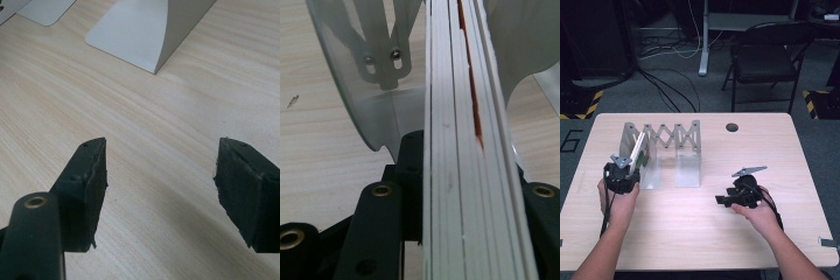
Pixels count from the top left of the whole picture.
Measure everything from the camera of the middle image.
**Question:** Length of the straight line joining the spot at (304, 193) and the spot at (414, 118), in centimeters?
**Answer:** 10.0cm

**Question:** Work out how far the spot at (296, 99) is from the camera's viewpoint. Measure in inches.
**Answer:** 9.2in

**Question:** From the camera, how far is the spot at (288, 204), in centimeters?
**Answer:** 18.0cm

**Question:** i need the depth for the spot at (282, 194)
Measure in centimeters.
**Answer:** 18.4cm

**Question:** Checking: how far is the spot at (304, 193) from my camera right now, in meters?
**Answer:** 0.184m

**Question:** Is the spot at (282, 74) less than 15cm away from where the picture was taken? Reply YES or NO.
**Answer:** NO

